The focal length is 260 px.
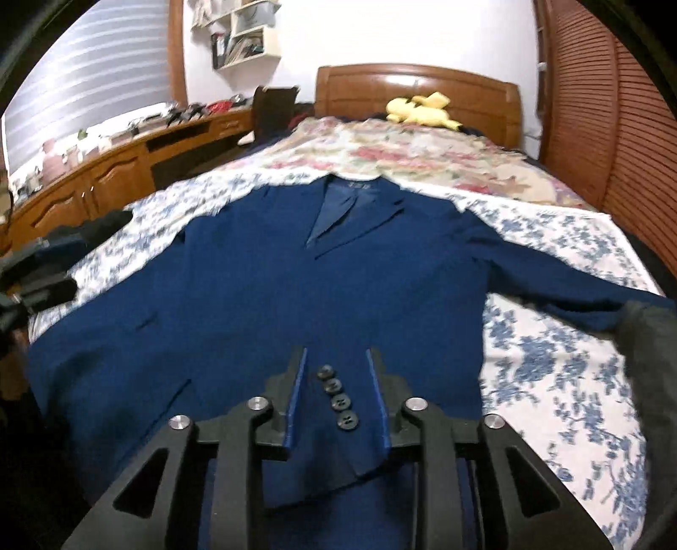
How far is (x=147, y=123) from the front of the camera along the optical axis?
1.20 m

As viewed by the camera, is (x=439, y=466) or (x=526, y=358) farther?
(x=526, y=358)

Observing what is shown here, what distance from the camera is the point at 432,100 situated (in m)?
1.31

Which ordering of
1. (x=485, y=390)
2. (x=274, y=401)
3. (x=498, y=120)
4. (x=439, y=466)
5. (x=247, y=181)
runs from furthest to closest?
(x=498, y=120), (x=247, y=181), (x=485, y=390), (x=274, y=401), (x=439, y=466)

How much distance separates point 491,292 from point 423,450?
283mm

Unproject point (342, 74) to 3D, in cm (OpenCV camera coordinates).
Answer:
(4.7, -156.3, 152.7)

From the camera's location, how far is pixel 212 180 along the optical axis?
0.73 m

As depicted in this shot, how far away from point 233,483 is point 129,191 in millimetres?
1571

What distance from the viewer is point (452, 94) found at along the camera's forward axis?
123.6 centimetres

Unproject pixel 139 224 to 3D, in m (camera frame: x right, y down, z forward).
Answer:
(-0.505, -0.150, 0.526)

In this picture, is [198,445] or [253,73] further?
[253,73]

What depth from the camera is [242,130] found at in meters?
1.70

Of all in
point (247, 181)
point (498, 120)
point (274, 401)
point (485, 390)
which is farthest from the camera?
point (498, 120)

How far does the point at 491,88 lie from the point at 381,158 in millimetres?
1157

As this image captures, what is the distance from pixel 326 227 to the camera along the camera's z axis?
363 millimetres

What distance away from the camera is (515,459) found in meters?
0.05

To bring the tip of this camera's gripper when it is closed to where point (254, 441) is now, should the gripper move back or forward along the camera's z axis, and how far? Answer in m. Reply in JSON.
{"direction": "back", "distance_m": 0.068}

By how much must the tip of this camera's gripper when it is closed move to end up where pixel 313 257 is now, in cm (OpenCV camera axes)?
(-2.9, -6.6, 18.3)

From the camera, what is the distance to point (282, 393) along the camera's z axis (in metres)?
0.08

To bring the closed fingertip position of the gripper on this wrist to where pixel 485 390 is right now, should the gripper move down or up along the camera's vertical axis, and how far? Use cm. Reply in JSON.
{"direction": "down", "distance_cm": 5.9}

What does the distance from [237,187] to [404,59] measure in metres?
1.61

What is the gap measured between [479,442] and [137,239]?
0.64 meters

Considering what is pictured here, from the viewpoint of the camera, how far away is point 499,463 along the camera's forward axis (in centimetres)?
4.7

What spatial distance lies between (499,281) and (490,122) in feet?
5.10

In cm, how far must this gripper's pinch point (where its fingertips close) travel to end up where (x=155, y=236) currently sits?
52.5

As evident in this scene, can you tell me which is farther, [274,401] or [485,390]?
[485,390]

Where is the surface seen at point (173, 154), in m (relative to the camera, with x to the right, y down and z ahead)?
(-0.993, -0.780, 1.244)
